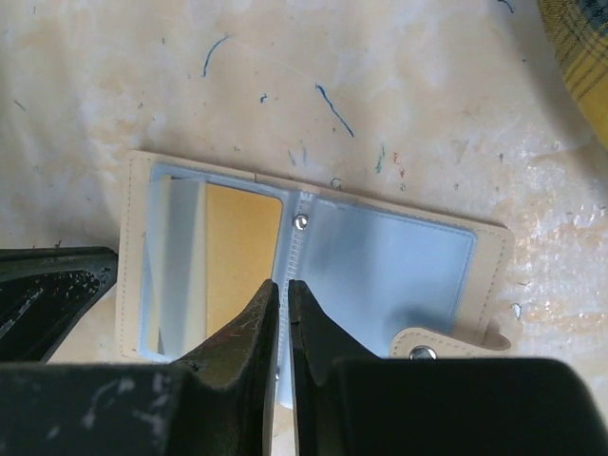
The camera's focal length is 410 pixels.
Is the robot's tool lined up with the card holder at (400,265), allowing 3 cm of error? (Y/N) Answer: N
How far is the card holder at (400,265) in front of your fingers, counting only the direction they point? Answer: 0.014 m
